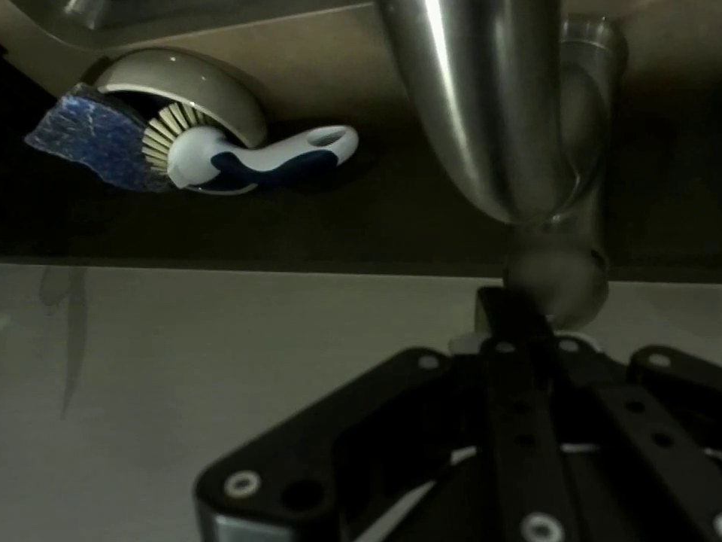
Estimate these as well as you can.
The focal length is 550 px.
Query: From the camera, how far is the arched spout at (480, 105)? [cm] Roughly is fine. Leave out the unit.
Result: 11
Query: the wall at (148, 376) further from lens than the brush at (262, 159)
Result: Yes
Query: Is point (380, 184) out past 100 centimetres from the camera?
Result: No
